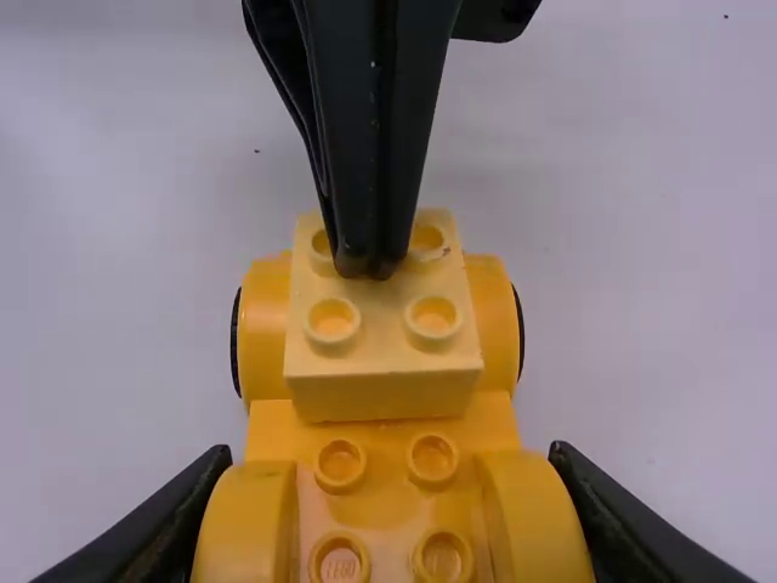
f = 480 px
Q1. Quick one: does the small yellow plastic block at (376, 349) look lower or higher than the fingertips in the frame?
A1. Higher

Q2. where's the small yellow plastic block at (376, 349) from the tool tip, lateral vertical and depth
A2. Left by 3 mm, then up by 31 mm, then back by 4 mm

